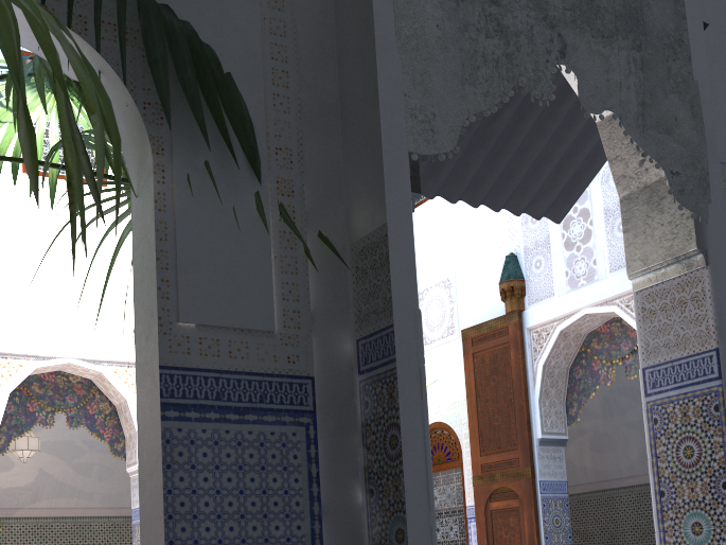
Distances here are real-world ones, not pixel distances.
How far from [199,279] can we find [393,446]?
0.62 metres

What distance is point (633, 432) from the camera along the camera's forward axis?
28.7ft

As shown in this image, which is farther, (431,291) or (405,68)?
(431,291)

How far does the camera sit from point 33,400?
6.73 metres

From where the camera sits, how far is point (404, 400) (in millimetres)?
2113

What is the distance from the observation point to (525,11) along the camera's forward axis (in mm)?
2712

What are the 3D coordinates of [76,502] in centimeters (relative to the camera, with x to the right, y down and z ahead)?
(-277, 218, 861)

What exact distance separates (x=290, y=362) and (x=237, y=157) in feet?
1.73

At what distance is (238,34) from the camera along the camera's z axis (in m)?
2.52

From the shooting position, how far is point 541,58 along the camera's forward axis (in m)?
2.70

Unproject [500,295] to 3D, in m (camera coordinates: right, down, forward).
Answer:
(1.00, 0.18, 6.99)

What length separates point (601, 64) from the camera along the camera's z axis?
284 cm

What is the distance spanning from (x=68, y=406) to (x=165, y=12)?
16.6ft

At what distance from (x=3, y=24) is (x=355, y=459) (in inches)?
50.8

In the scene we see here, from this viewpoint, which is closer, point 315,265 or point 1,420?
point 315,265

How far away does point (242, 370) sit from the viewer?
2231 millimetres

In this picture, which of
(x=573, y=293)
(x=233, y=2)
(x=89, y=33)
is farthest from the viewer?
(x=573, y=293)

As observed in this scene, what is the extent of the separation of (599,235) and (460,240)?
57.5 inches

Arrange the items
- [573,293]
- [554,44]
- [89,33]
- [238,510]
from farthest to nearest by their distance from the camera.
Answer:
1. [573,293]
2. [554,44]
3. [89,33]
4. [238,510]

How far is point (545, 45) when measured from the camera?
2.73m

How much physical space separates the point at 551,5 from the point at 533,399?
14.0 ft

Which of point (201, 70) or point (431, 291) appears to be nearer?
point (201, 70)

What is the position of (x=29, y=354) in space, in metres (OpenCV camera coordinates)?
(-2.39, 0.57, 6.54)
